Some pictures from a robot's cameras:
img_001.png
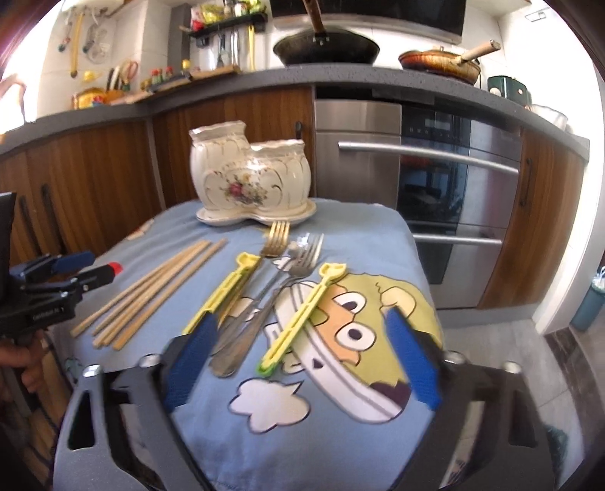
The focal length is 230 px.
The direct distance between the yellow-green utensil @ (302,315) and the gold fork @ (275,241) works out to 13.0 centimeters.
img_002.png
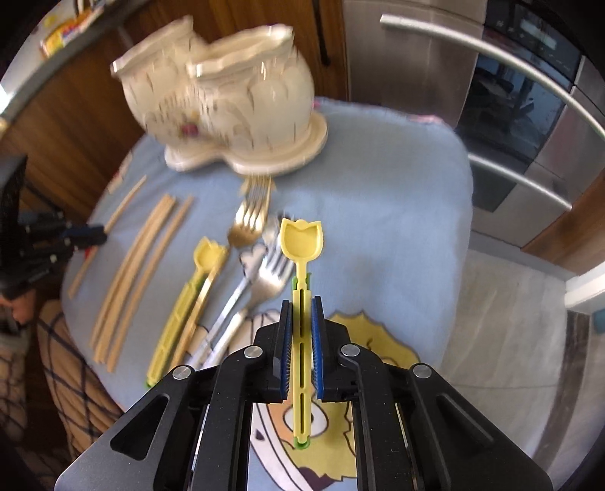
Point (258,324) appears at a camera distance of 15.3 centimeters.
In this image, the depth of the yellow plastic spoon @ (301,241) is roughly 13.2 centimeters.
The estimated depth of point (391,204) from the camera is 17.3 centimeters.
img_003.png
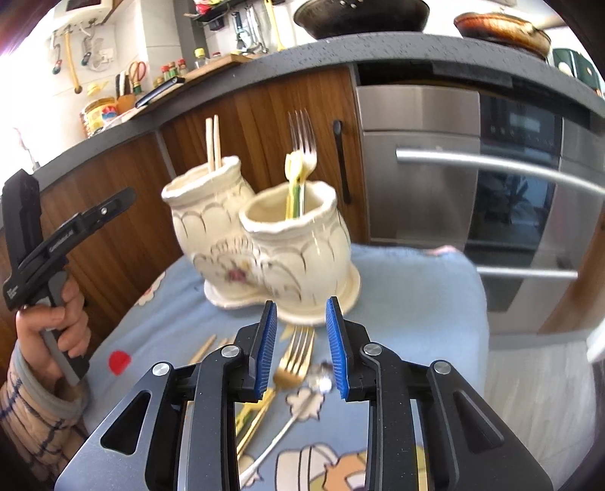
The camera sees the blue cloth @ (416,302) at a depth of 21.4 centimeters.
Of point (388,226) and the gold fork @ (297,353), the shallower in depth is the gold fork @ (297,353).
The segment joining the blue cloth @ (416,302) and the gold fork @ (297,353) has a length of 12.8 centimeters.
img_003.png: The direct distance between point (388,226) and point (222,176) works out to 33.7 centimeters.
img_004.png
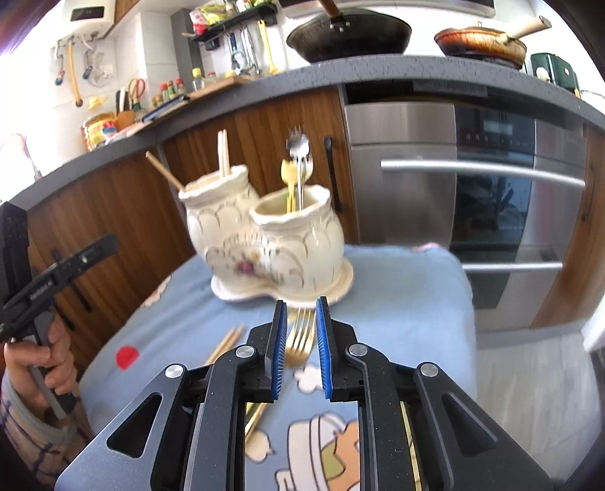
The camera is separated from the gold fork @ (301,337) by 22.3 centimeters.
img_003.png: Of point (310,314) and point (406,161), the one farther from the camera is point (406,161).
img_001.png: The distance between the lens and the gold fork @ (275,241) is 28.1 centimeters.
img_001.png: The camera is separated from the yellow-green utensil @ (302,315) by 17.0 centimeters.
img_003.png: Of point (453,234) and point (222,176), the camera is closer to point (222,176).
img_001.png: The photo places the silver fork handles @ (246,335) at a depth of 16.0 centimeters.
